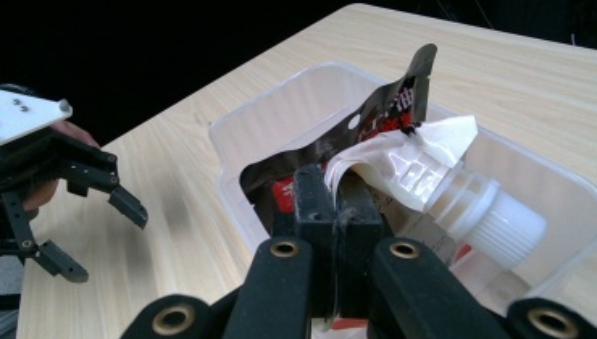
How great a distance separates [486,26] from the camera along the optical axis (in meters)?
1.293

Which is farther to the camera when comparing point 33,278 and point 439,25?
point 439,25

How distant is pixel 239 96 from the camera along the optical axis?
51.1 cm

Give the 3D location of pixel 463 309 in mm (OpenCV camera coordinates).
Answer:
(25, 21, 54)

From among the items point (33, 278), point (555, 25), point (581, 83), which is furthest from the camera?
point (555, 25)

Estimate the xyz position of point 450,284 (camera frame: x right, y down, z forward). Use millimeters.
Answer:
(26, 19, 60)

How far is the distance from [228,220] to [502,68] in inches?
12.83

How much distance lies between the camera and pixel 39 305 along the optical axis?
13.06 inches

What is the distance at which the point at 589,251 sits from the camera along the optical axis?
0.445 feet

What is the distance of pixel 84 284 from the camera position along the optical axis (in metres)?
0.334

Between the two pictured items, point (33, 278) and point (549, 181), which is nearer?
point (549, 181)

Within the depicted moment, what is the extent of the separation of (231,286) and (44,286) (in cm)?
21.7

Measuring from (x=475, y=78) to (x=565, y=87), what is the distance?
0.260ft

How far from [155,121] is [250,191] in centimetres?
43.7

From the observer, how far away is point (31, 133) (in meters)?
0.238

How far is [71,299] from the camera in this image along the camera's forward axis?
325mm

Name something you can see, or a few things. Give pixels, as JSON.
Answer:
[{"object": "white spouted pouch", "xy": [431, 173]}]

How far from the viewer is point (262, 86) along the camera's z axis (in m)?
0.508
